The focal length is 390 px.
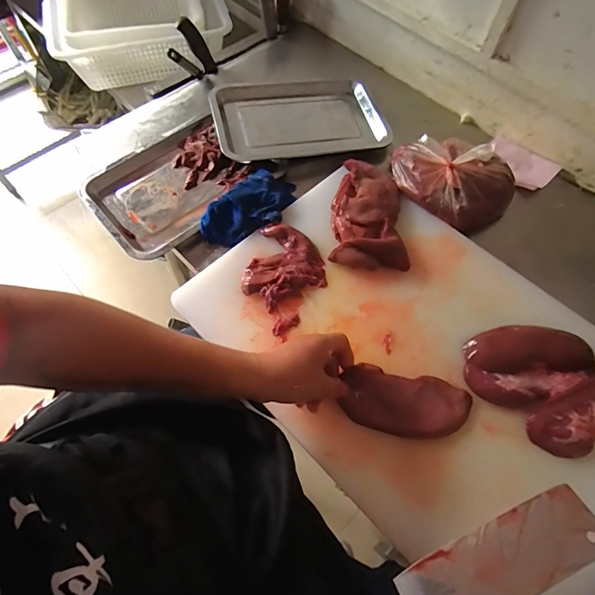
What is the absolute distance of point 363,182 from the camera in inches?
24.52

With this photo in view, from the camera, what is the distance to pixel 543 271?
61.9cm

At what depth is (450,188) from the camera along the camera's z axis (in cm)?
61.2

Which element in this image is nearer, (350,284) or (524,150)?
(350,284)

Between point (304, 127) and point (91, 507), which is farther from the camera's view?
point (304, 127)

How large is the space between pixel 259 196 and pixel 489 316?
38.1cm

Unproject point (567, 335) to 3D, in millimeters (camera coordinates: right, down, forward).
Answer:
(360, 50, 521)

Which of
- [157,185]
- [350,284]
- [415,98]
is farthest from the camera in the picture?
[415,98]

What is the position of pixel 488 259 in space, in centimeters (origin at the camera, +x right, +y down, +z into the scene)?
(28.7, -5.6, 58.8)

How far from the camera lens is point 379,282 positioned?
0.567 meters

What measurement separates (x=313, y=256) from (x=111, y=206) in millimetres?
347

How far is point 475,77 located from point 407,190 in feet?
0.859

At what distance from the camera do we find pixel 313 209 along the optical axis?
62.0 cm

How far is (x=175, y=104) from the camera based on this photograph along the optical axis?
74.3 cm

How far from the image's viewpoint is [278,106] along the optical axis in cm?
74.3

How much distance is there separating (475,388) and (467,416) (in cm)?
3.9

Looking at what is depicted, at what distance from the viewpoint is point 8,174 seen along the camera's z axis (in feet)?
5.012

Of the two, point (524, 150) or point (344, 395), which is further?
point (524, 150)

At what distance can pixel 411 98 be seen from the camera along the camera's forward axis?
793 mm

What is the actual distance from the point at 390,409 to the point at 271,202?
0.350m

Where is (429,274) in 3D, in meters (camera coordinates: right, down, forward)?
(0.195, -0.035, 0.580)

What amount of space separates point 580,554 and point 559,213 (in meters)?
0.513

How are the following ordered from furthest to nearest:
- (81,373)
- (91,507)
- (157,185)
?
1. (157,185)
2. (81,373)
3. (91,507)
